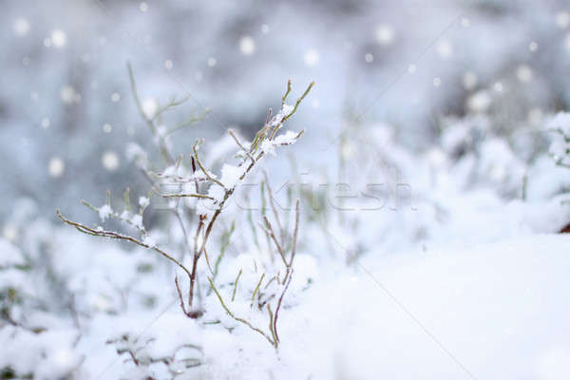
Distance from camera to the thin twig at 279,305: does it exceed 90 mm? (yes/no) -> yes
Distance from camera to the surface at 244,294: does it exceed 80 mm? (yes/no) -> yes
Distance from camera to the surface at 465,310: does it exceed 370 mm? (yes/no) -> no
Distance from camera to the surface at 244,274: does it exceed 300 mm? (yes/no) -> no
Distance from camera to the surface at 560,138: does it exceed 130 mm? (yes/no) -> yes
Next, the distance between the surface at 244,274 and the thin twig at 279,305. Give it in millimeters. -> 34
